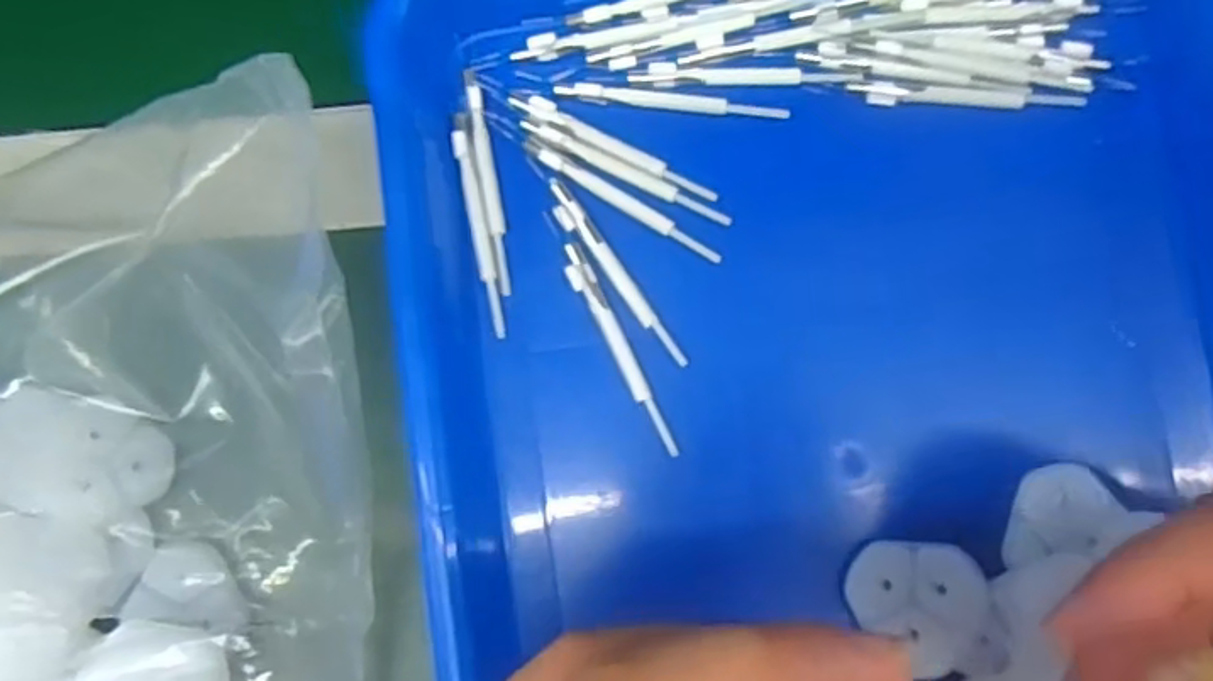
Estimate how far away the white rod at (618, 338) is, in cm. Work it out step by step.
Opposite edges: (564, 246), (679, 453)
Real size ≈ 7.2 cm
Size in pixels = √((679 − 564)² + (453 − 246)²) = 237 px
Focal length ≈ 970 px
Distance from the camera = focal length × real size / size in pixels = 970 × 7.2 / 237 = 29.5 cm
